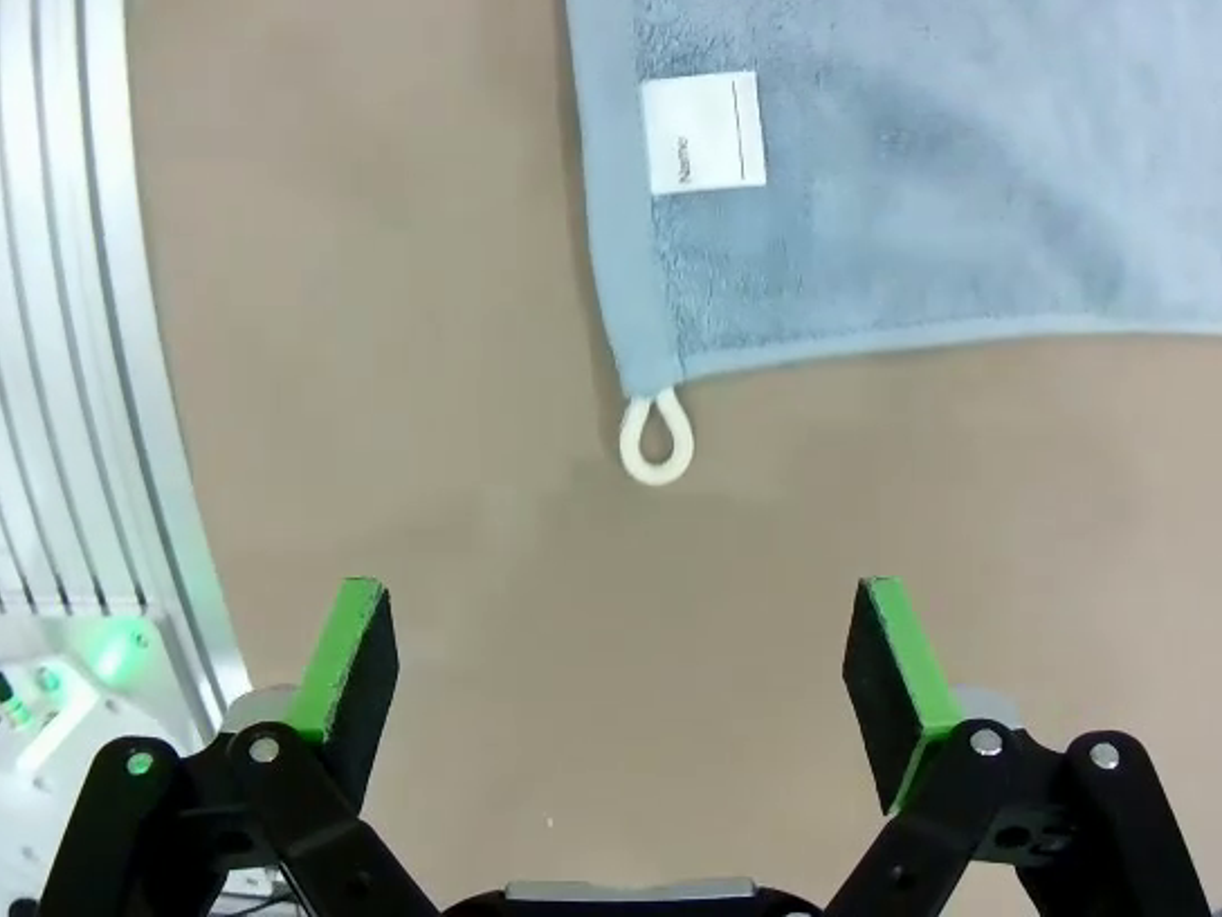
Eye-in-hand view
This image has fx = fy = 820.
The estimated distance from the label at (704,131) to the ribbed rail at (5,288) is 38 cm.
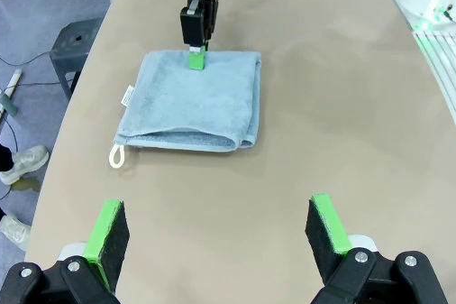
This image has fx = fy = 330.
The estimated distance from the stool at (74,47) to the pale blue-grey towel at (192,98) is 111 cm.
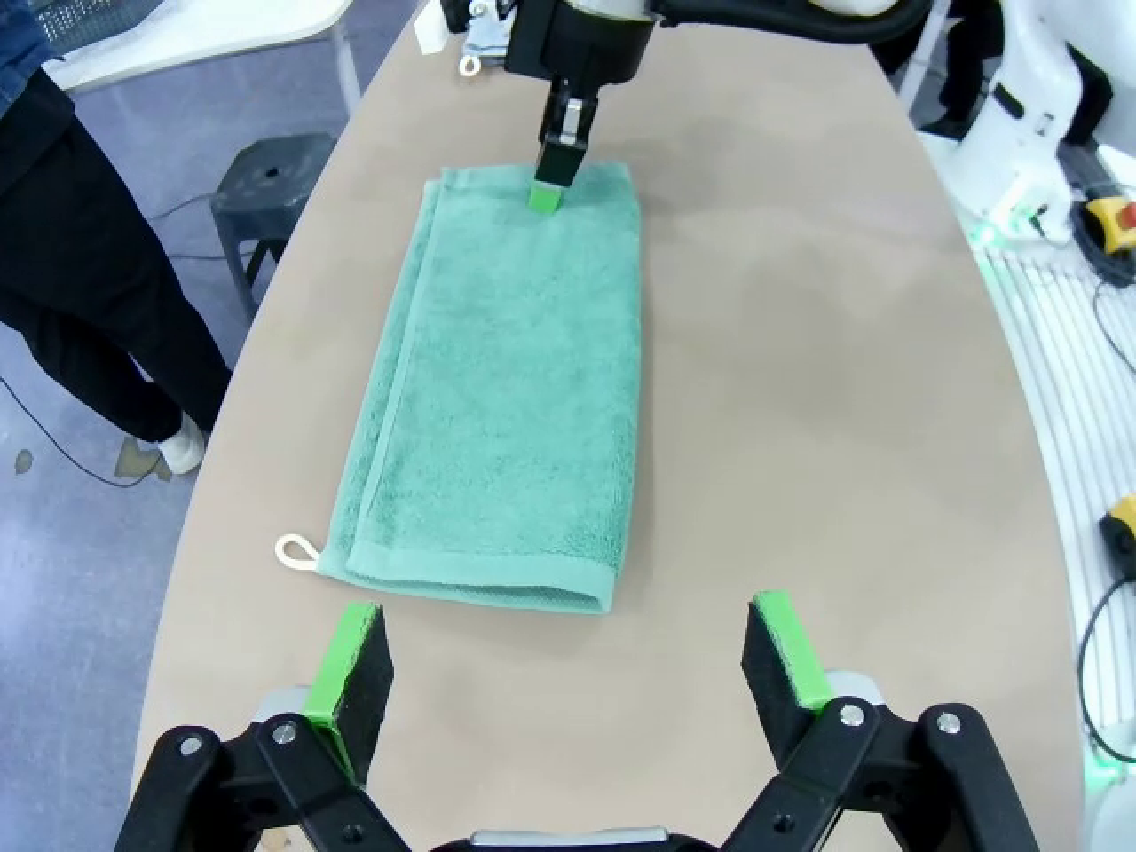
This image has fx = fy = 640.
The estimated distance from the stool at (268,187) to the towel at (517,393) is 113 cm.
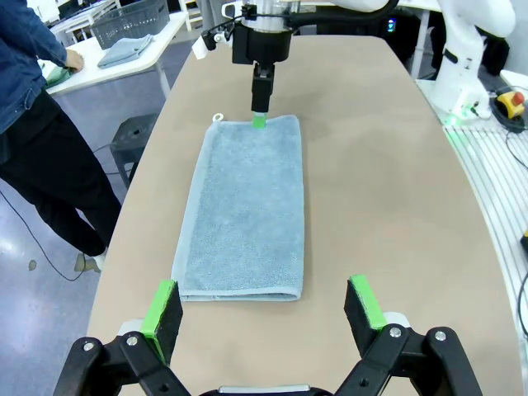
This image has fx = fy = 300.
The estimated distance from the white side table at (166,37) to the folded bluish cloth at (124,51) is 21 cm.
